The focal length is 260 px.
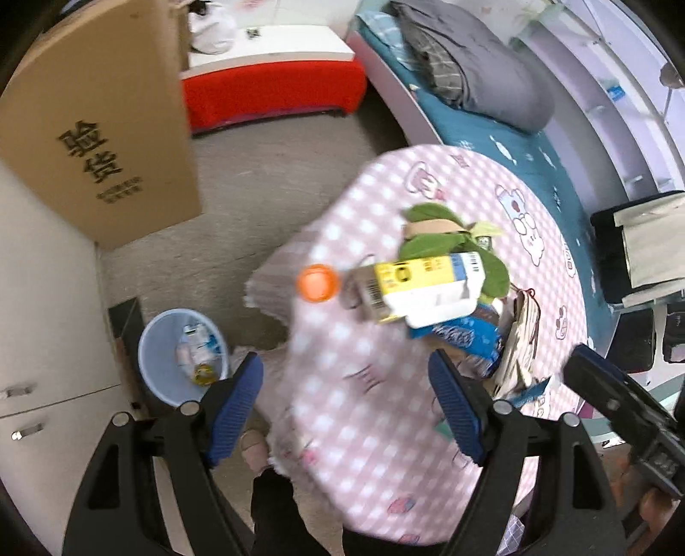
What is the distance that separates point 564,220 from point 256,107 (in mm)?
1484

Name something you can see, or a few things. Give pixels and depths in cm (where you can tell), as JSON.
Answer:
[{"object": "bed", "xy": [492, 115], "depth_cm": 82.8}, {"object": "pink checked cloth", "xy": [368, 376], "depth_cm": 21.0}, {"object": "blue wrapper", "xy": [466, 338], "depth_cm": 21.0}, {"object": "orange bottle cap", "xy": [317, 283], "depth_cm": 20.2}, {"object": "red bench", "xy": [274, 90], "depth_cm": 77.2}, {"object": "big cardboard box", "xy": [98, 124]}]

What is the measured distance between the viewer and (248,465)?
0.724 m

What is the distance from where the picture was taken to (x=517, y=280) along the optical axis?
29.6cm

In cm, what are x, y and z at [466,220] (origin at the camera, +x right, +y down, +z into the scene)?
(14.3, -7.8, 28.1)

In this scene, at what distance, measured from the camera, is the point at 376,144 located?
114.6cm

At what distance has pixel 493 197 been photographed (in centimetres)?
31.2

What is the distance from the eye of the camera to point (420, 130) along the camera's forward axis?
80.8cm

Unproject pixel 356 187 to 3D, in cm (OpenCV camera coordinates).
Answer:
(1.2, -9.4, 24.1)

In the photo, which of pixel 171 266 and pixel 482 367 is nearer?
pixel 482 367

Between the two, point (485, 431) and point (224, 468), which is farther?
point (224, 468)

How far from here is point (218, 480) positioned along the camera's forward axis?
0.672 metres

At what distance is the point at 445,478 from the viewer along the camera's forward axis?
212 millimetres

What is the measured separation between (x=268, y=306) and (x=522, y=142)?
1366mm

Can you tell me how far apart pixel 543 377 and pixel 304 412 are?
34.2 cm

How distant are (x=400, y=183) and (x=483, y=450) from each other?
25.5 centimetres

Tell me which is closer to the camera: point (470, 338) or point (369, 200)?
point (470, 338)

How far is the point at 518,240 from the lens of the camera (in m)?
0.314
